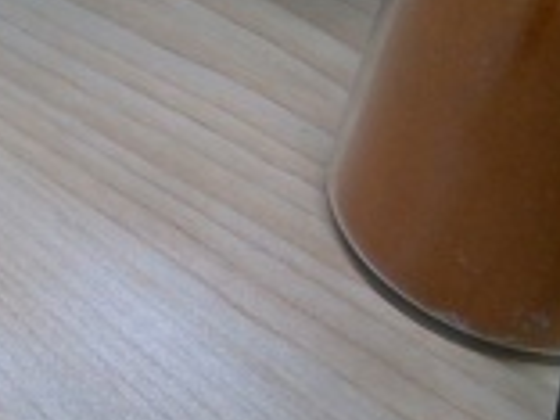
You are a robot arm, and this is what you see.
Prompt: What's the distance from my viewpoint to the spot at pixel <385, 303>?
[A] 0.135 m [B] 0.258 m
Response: A

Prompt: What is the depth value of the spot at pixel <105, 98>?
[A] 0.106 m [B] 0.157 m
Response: B

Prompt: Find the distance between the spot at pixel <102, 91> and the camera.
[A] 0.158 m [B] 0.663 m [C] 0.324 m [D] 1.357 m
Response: A

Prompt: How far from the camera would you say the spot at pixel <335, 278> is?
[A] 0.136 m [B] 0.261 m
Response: A

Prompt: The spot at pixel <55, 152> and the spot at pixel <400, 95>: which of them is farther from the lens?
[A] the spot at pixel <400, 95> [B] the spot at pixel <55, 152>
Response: B

